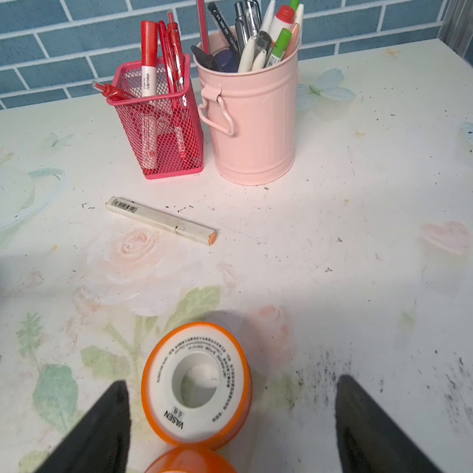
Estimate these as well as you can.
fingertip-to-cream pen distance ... 23 centimetres
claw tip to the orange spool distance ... 14 centimetres
